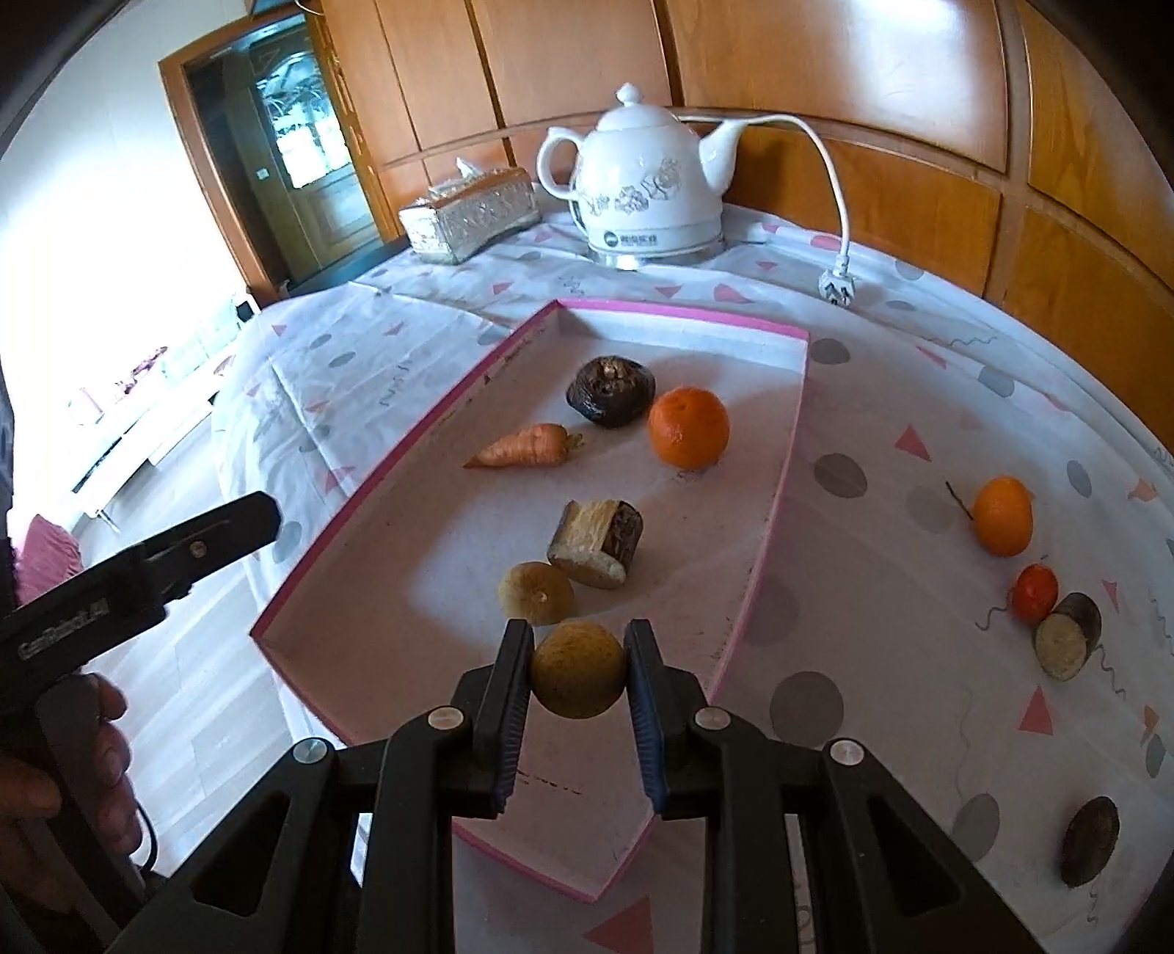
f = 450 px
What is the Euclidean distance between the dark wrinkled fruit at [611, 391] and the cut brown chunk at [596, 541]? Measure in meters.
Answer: 0.103m
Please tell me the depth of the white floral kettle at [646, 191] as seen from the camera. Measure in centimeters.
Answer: 33.4cm
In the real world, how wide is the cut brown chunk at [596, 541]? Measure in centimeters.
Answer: 3.1cm
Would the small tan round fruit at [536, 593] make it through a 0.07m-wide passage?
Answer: yes
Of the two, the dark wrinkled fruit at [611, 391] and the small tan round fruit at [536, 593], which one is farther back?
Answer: the dark wrinkled fruit
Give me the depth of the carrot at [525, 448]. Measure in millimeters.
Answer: 226mm
